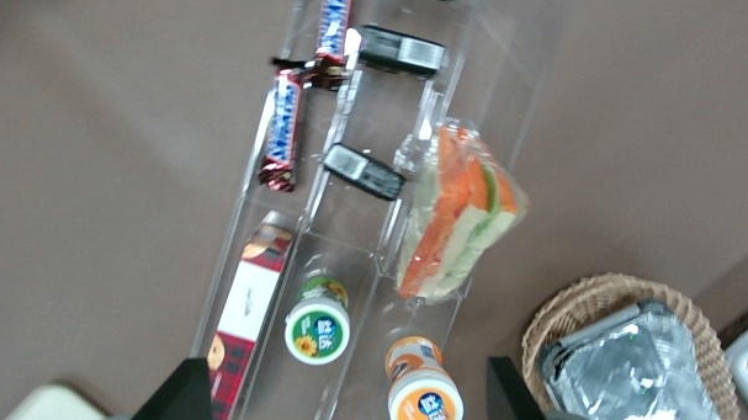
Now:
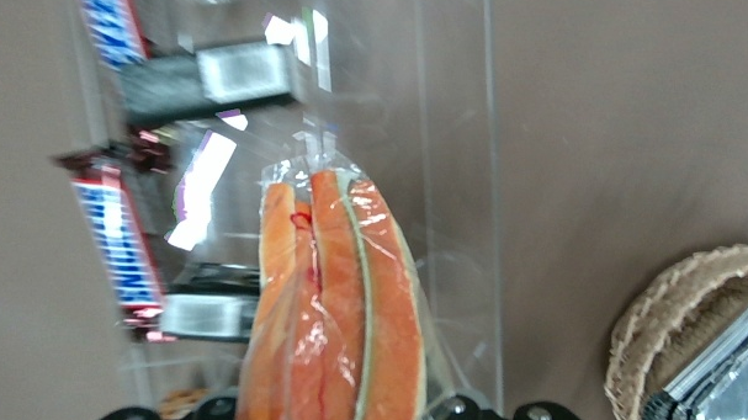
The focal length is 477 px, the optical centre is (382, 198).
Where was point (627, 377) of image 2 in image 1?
[538, 333]
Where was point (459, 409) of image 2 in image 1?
on the gripper
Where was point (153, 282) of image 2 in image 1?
[289, 149]
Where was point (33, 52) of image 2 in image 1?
out of view
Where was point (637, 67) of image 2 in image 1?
[614, 148]
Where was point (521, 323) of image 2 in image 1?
[486, 278]
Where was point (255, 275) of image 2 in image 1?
[372, 158]
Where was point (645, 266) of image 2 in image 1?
[575, 273]
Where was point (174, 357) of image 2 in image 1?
[267, 208]
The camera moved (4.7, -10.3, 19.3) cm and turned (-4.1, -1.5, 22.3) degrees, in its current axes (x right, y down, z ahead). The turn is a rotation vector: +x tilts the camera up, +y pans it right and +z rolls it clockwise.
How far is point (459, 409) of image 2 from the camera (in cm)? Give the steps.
Same point in image 1: it moves with the camera, so can't triangulate
Estimated depth ≈ 10.4 cm
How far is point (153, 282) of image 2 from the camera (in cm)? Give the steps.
Same point in image 1: (289, 149)
Lens distortion: small
With the camera's turn undone = (289, 149) rotated by (4.1, 1.5, -22.3) degrees = (283, 152)
Disparity in x = 283 − 153 = 130 px
Pixels from centre = 283 − 382 = -99 px
Depth = (focal length × move right − pixels from centre × move ahead) ÷ disparity = (477 × 4.7 − (-99) × 19.3) ÷ 130 = (2241.9 − (-1910.7)) ÷ 130 = 4152.6 ÷ 130 = 31.9 cm
